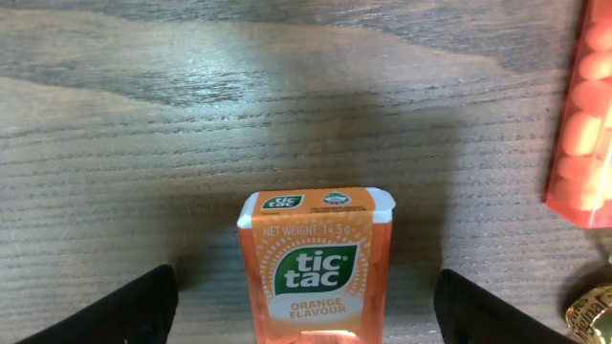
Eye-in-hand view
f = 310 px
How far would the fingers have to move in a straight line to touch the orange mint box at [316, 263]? Approximately 2.1 cm.
